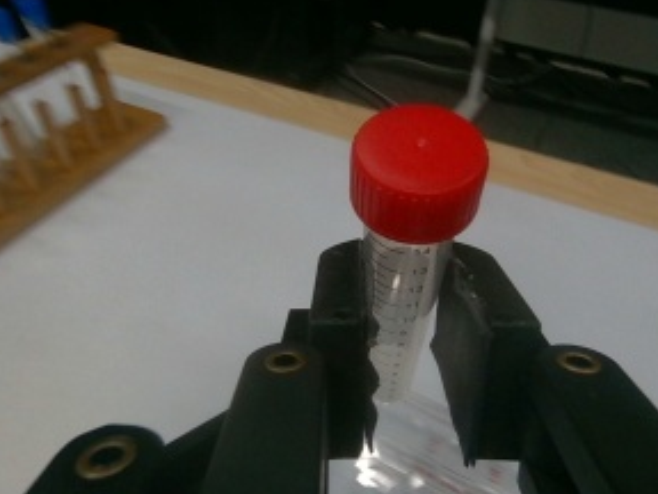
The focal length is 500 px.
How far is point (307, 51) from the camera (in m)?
1.649
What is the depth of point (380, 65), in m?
1.963
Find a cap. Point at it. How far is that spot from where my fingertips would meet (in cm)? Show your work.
Where the fingertips would meet: at (392, 287), depth ≈ 11.2 cm
Cap: at (419, 152), depth ≈ 6.2 cm
Forward = object depth - fingertip depth = 6.2 - 11.2 = -5.0 cm
Right of the fingertips ≈ -0.1 cm
Down from the fingertips ≈ -2.0 cm
Total distance = √(forward² + right² + down²) = √((-5.0)² + (-0.1)² + (-2.0)²) = 5.4 cm
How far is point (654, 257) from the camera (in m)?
0.364
